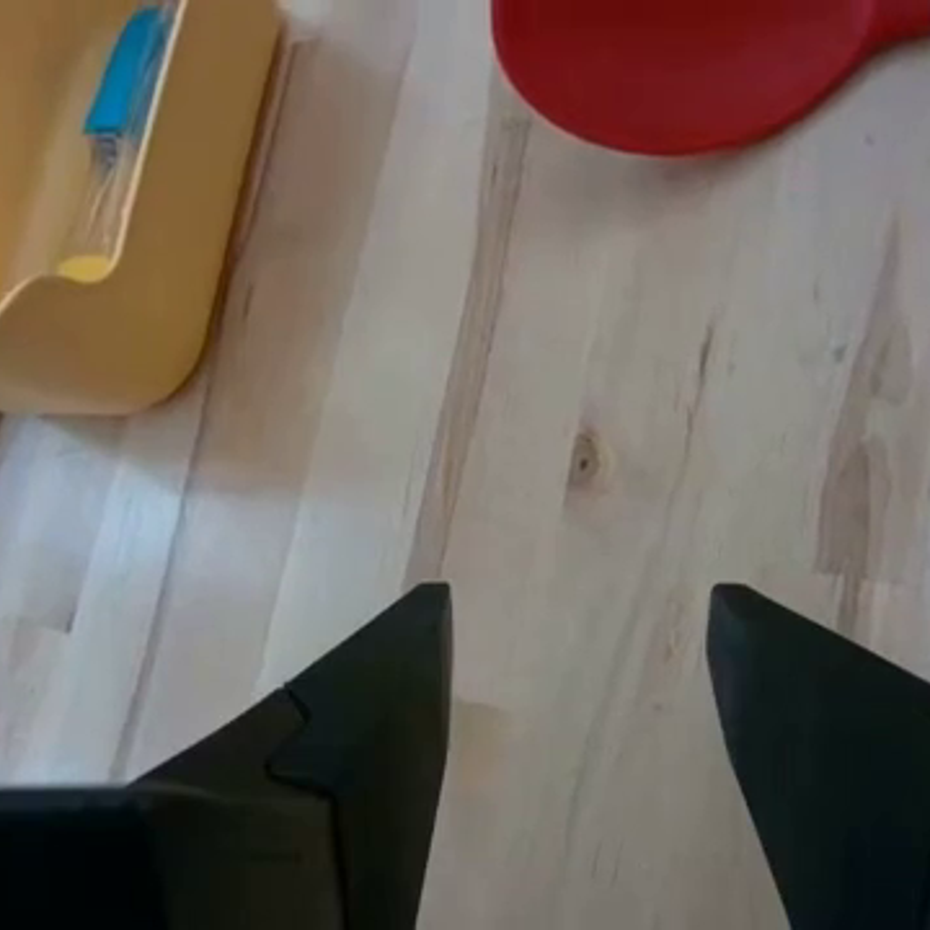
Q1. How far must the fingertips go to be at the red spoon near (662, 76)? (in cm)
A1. 16.6 cm

